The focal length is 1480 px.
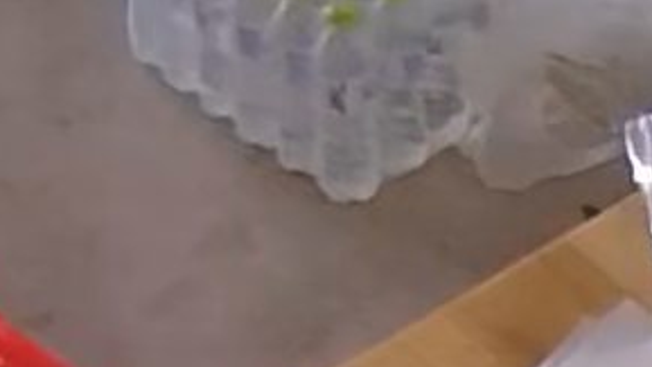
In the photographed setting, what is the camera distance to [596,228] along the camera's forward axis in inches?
30.18

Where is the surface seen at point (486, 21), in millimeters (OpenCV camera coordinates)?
(168, -171, 1548)

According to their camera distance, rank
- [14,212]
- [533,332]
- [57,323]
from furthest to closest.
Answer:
[14,212]
[57,323]
[533,332]

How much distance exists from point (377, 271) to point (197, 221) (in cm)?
20.5

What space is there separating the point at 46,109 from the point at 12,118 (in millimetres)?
38

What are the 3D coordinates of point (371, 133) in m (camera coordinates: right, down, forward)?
(0.048, -0.053, 1.589)

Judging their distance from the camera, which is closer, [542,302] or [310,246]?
[542,302]

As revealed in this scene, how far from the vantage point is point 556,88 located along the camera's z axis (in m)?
1.65

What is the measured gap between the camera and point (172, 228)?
154.2 centimetres

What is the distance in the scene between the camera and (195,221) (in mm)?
1569

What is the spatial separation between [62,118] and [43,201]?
148mm

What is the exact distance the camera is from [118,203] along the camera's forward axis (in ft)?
5.18

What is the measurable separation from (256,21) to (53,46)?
361 millimetres

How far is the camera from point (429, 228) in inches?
60.71

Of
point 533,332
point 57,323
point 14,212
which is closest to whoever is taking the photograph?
point 533,332

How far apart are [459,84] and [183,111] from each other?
0.34 meters

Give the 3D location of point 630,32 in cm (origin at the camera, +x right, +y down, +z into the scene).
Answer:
(33.5, -16.7, 161.4)

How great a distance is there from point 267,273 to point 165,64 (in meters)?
0.32

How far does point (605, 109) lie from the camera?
1.65 m

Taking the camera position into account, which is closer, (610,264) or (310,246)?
(610,264)

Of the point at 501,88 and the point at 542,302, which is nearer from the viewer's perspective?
the point at 542,302

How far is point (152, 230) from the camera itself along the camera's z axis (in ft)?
5.05

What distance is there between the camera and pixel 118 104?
172.7cm
